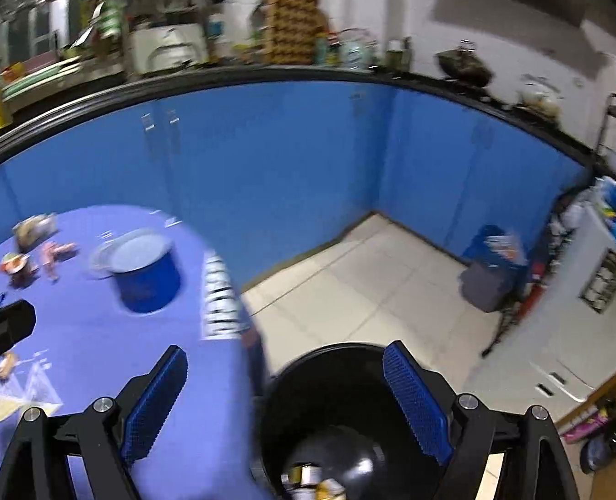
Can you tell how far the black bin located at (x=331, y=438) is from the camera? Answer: 39.7 centimetres
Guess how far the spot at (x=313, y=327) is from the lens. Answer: 95.1 centimetres
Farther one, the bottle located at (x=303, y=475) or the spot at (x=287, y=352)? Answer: the spot at (x=287, y=352)
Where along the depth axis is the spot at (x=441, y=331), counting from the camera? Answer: 96.7 centimetres
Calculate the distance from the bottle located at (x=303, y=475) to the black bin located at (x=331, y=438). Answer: 8.3 centimetres
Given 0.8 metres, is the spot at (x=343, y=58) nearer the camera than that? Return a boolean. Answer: false
